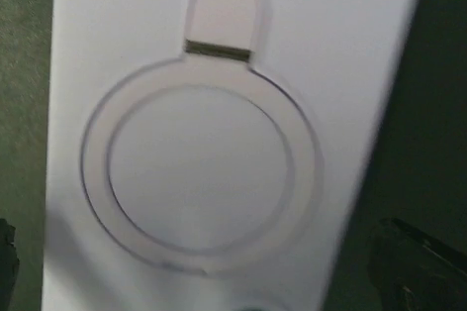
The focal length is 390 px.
Gripper needs to face the pale phone case at (233, 64). What's the shift across and up/down? In metres, please. Return JSON. Positive means left and up.
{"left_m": -0.01, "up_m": 0.04}
The pale phone case at (233, 64) is how far from the camera? In metres, please. Return JSON.
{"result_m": 0.09}
